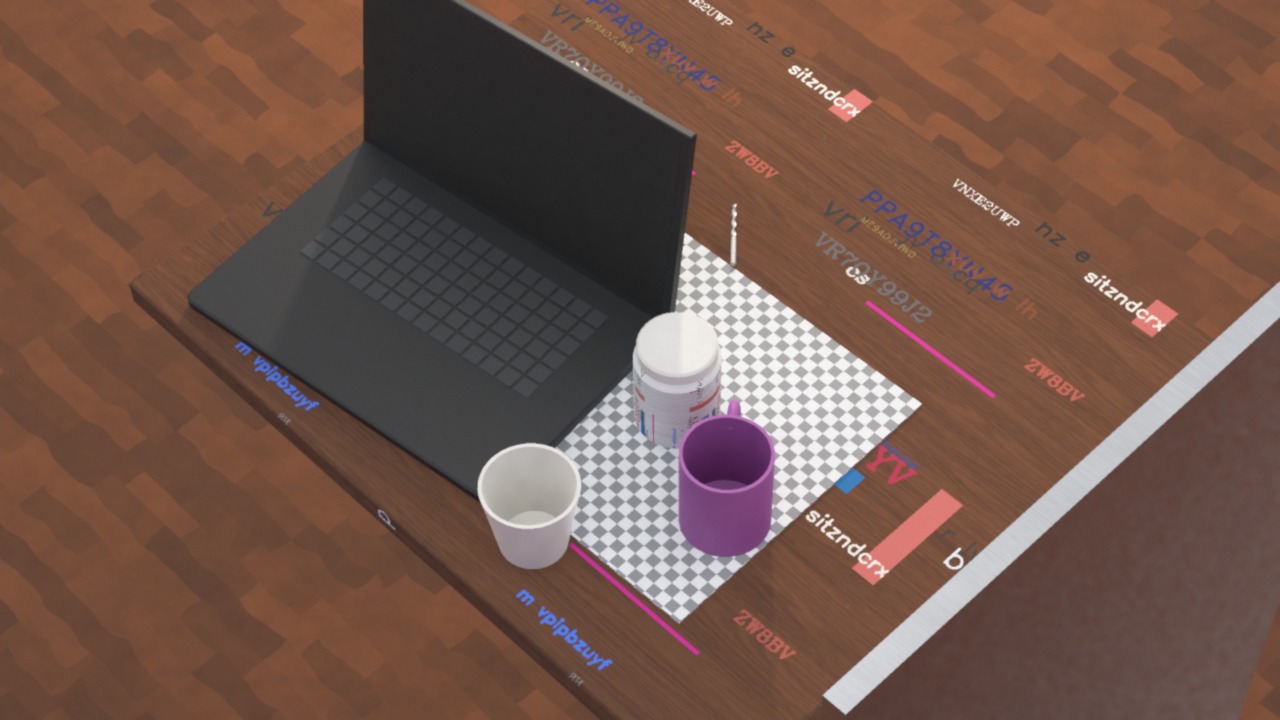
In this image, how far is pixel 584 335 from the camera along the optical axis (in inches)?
85.64

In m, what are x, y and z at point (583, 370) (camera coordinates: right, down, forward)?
(-0.048, 0.009, 2.153)

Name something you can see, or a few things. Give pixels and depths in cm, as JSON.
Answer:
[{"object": "laptop", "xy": [468, 244], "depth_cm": 224.0}]

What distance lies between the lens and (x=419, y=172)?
2290 mm

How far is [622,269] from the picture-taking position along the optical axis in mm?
2177

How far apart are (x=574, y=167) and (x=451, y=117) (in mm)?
140

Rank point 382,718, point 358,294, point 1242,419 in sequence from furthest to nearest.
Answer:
point 382,718 > point 358,294 > point 1242,419

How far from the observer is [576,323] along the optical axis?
2185 mm

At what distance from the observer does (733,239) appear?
225.0 centimetres

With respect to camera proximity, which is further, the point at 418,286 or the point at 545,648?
the point at 418,286

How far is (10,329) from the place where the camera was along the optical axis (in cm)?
316.6

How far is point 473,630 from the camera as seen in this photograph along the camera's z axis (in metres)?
2.891

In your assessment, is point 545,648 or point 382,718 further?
point 382,718

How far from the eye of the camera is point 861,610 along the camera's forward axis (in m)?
2.021

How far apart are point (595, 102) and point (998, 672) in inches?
23.15

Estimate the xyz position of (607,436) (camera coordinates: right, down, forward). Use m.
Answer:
(-0.027, 0.065, 2.126)

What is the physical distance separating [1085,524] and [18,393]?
172.5 centimetres

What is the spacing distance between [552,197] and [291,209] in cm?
25.2
